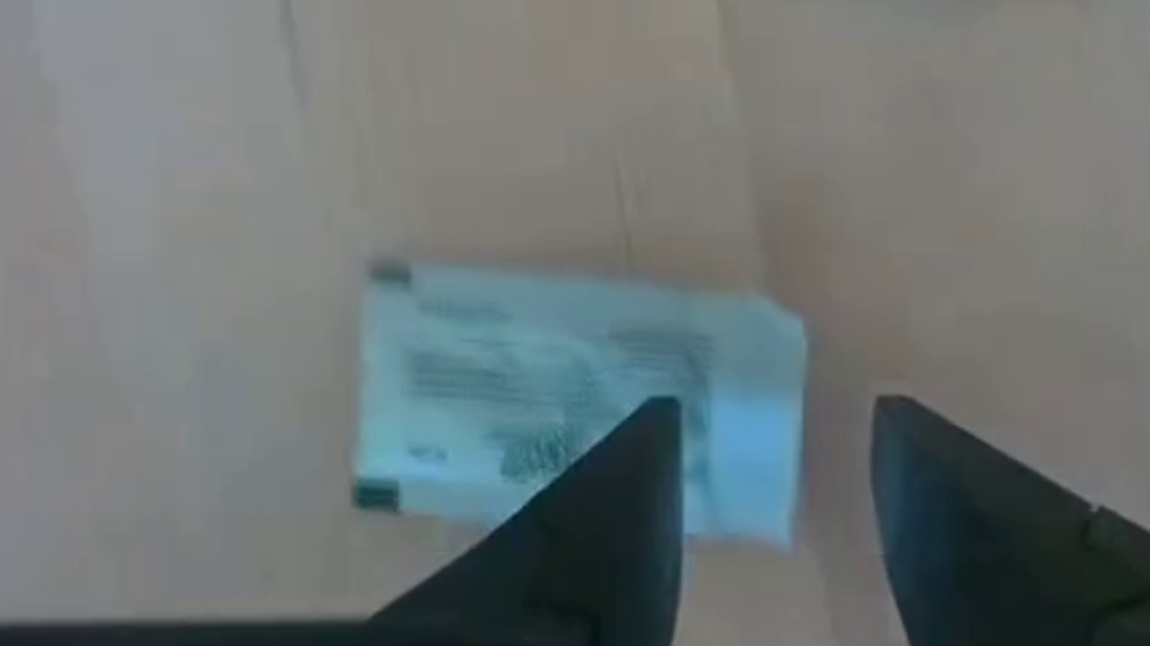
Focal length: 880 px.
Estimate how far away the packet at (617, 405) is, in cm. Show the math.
Real span ~ 6.1 cm
Endpoints: (360, 386), (801, 419)
Apparent span = sqrt((801 - 360)**2 + (419 - 386)**2) = 442 px
Depth = focal length * real span / apparent span = 880 * 6.1 / 442 = 12.1 cm
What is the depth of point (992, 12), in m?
0.117
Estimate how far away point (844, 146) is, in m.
0.119
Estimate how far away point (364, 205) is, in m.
0.122
